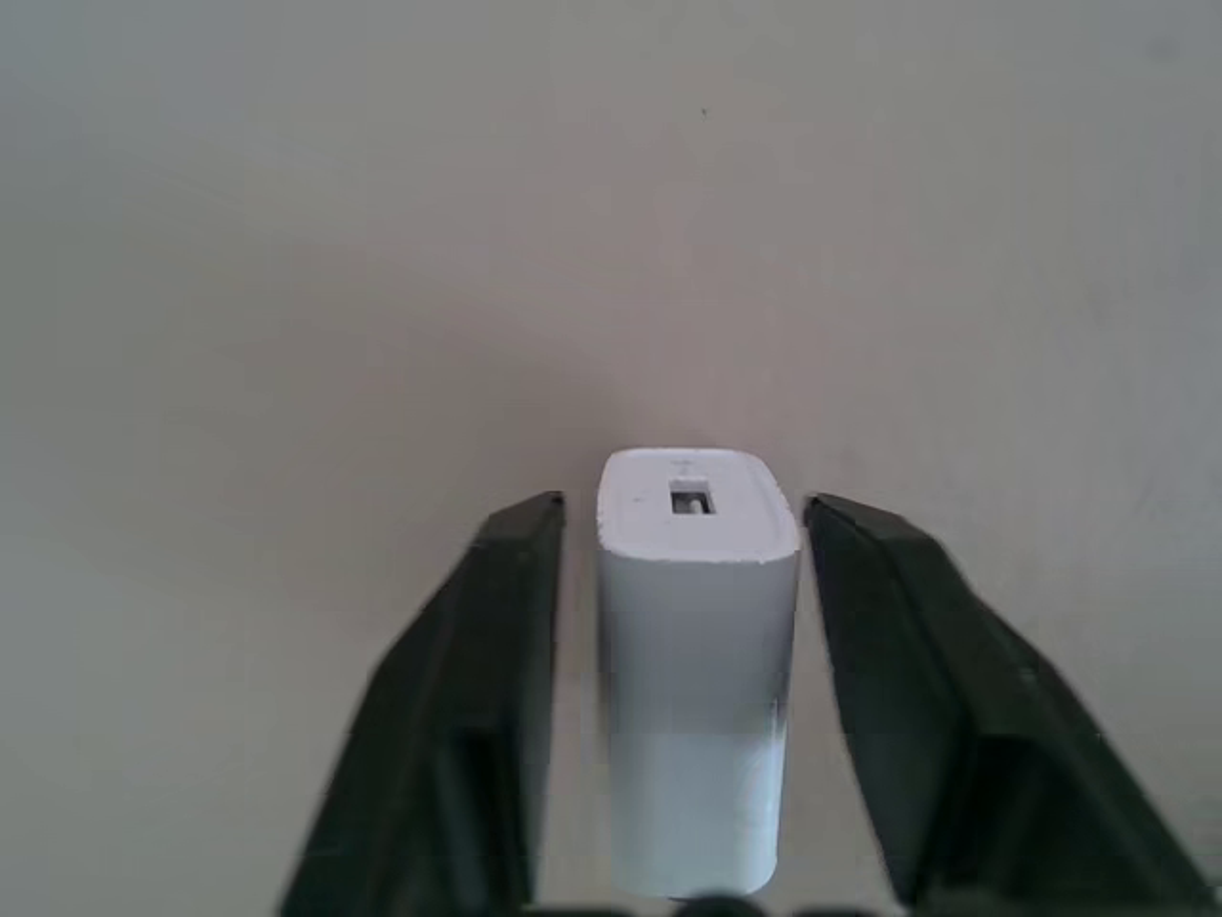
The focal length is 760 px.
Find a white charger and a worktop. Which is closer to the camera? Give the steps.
White charger: at (699, 650), depth: about 8.7 cm
Worktop: at (571, 228), depth: about 10.7 cm
Depths: 8.7 < 10.7
Answer: white charger
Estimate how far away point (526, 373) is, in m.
0.112
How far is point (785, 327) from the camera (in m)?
0.110
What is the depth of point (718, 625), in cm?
8.6
